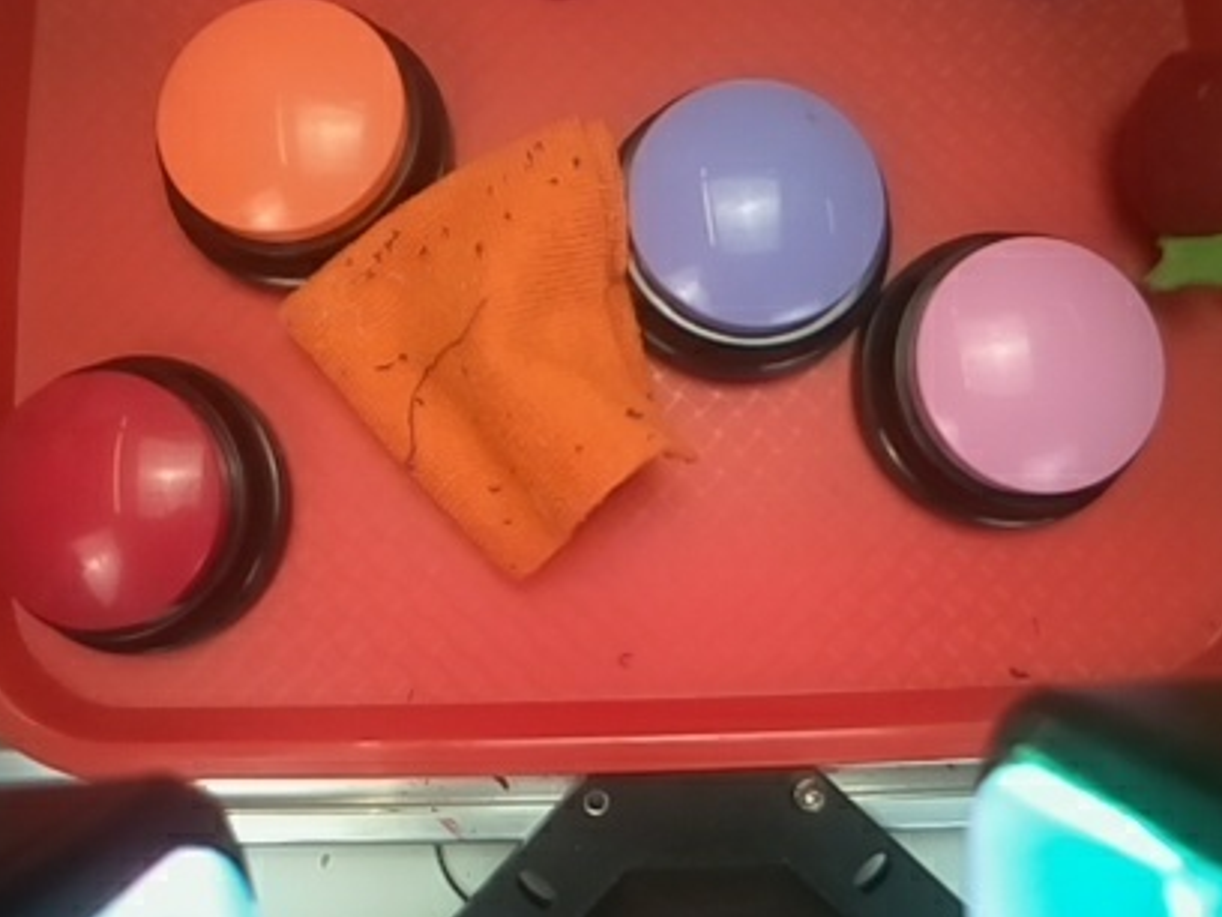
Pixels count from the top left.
> If the red button at pixel (118, 501) and the purple button at pixel (753, 211) swapped places, which one would move leftward in the picture, the purple button at pixel (753, 211) or the red button at pixel (118, 501)?
Options: the purple button | the red button
the purple button
> A tight bounding box around the purple button at pixel (753, 211) must grow to also include the red button at pixel (118, 501). Which side edge has to be pushed outward, the right or left one?
Options: left | right
left
> Reading the image from right to left, which do you come to first, the pink button at pixel (1031, 370) or the orange button at pixel (289, 121)?
Options: the pink button | the orange button
the pink button
